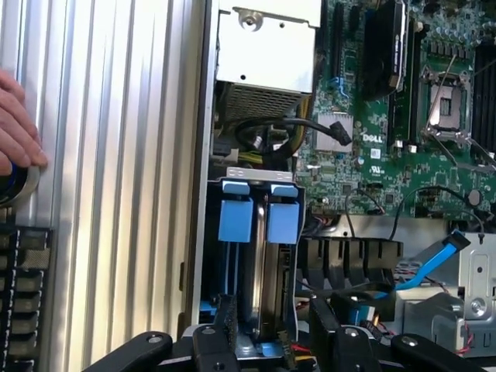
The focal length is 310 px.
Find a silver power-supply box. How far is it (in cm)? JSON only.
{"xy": [267, 59], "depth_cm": 19.1}
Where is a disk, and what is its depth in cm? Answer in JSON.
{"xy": [282, 221], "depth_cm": 20.3}
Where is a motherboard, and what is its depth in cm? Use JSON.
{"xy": [387, 147], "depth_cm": 37.4}
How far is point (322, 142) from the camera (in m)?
0.344
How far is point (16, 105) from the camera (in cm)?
28.1
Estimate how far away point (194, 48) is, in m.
0.351
